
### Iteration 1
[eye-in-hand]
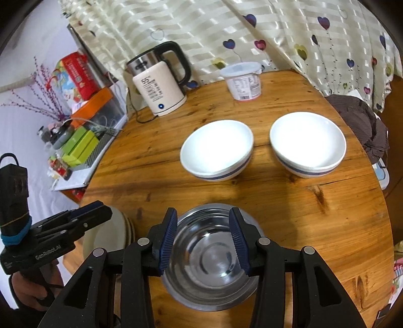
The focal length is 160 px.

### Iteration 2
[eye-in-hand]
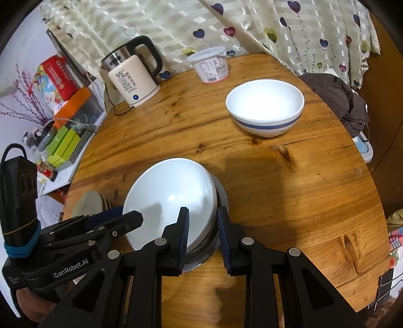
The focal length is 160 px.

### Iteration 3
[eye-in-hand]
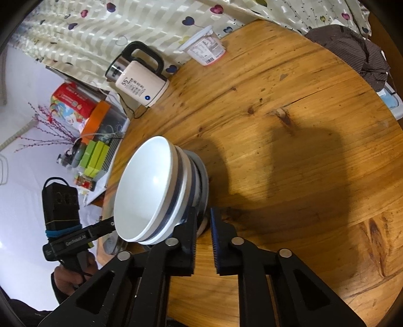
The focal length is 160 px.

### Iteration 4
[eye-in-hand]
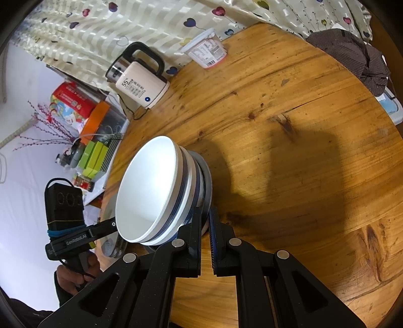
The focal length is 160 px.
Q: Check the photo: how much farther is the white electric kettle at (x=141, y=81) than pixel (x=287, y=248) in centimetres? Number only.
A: 35.1
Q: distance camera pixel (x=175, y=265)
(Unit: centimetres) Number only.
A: 6.5
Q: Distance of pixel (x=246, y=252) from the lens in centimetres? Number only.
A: 6.5
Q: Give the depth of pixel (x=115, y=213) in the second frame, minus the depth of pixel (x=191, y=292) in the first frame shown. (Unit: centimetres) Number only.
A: 3.1
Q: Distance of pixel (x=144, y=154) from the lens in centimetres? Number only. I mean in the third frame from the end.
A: 31.1
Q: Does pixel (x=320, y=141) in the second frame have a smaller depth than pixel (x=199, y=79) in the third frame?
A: yes
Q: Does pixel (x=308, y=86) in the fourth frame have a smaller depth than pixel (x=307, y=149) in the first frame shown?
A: yes
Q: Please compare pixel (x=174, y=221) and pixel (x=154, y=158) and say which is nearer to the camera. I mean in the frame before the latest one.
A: pixel (x=174, y=221)
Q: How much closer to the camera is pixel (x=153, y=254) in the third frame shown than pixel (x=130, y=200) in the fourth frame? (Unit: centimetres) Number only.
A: 10.6
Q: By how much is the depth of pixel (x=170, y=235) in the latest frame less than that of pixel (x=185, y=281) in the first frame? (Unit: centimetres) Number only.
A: 3.5
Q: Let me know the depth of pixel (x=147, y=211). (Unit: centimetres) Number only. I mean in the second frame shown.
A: 17.2
